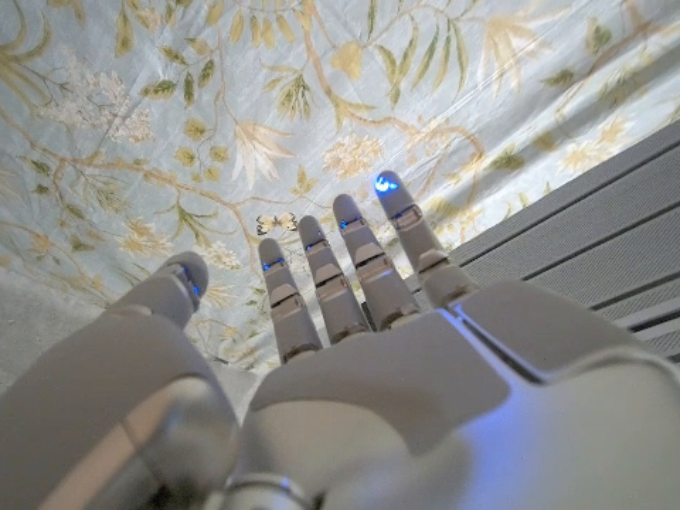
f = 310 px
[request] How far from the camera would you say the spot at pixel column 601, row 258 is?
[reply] 114.4 cm
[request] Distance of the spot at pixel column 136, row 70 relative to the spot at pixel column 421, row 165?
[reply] 42.9 cm
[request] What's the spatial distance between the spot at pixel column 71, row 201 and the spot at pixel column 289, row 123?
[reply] 41.9 cm
